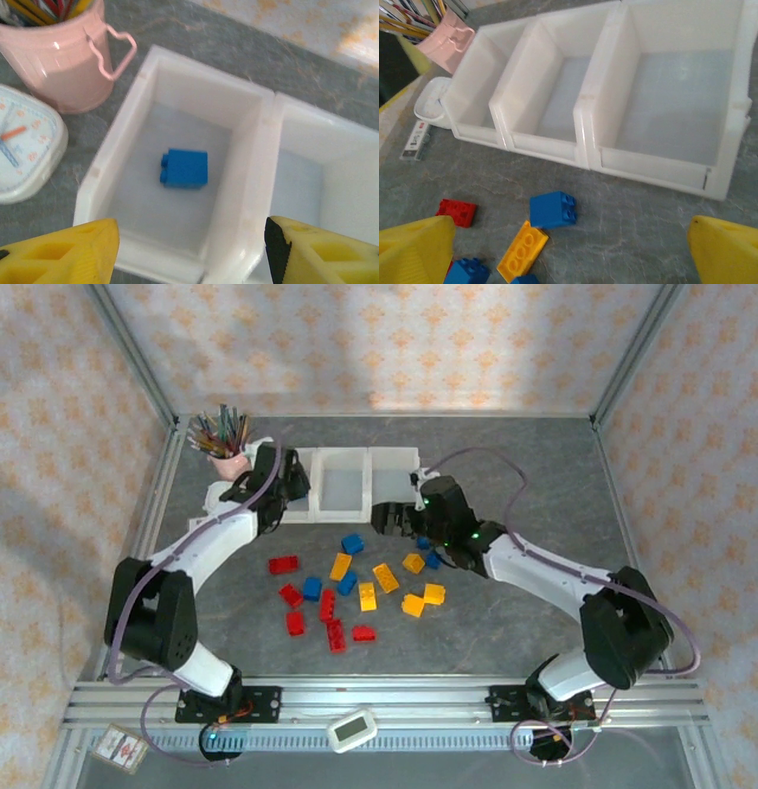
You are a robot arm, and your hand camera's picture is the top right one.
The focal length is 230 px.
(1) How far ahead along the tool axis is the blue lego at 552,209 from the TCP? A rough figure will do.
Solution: 12 cm
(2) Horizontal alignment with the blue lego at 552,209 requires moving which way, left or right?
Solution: left
